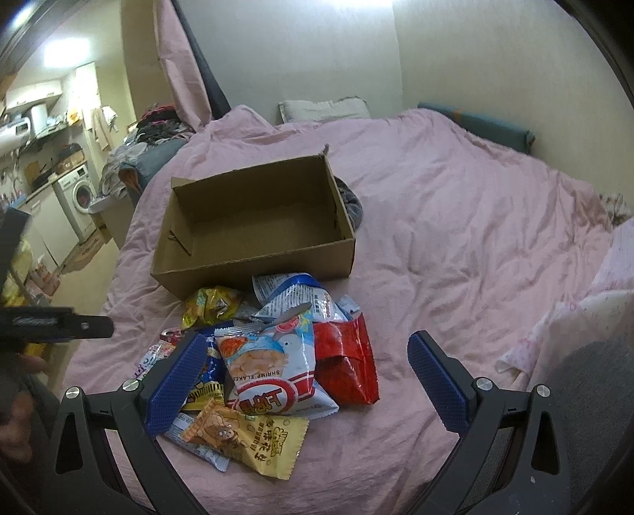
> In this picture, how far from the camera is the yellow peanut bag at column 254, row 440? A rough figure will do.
roughly 16cm
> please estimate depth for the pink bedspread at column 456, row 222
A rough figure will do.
roughly 41cm
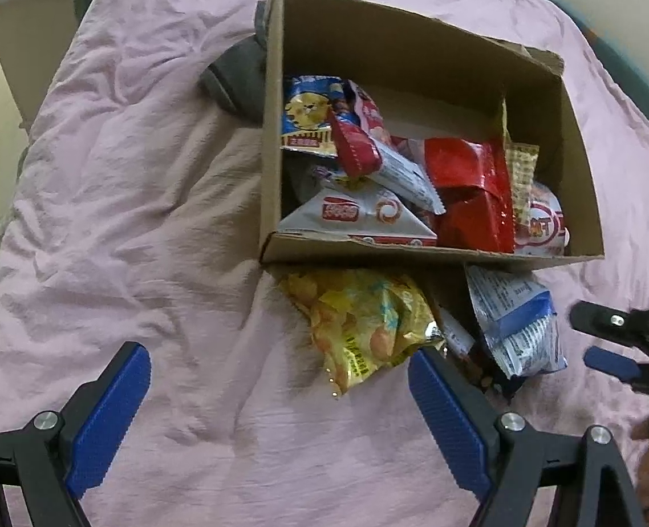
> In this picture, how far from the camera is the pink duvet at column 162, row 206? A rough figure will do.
roughly 24cm
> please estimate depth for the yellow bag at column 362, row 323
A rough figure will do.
roughly 19cm
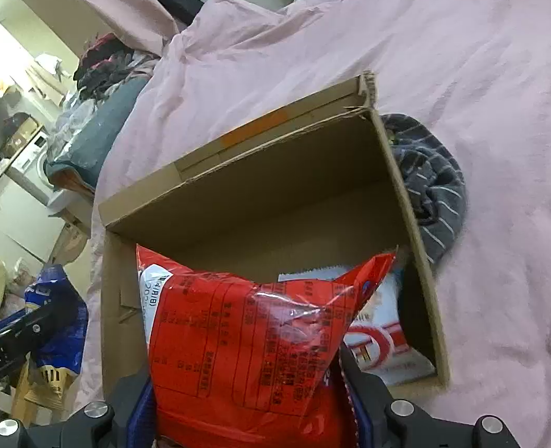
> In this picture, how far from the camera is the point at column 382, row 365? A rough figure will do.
roughly 18cm
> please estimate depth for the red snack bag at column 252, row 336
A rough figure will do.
roughly 8cm
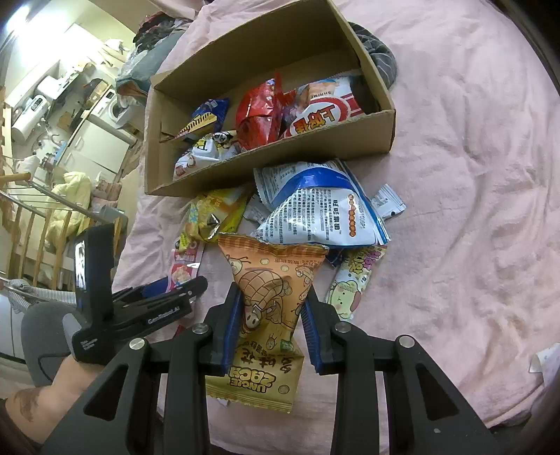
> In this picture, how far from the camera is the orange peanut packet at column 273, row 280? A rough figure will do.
roughly 10cm
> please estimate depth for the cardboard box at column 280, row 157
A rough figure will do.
roughly 18cm
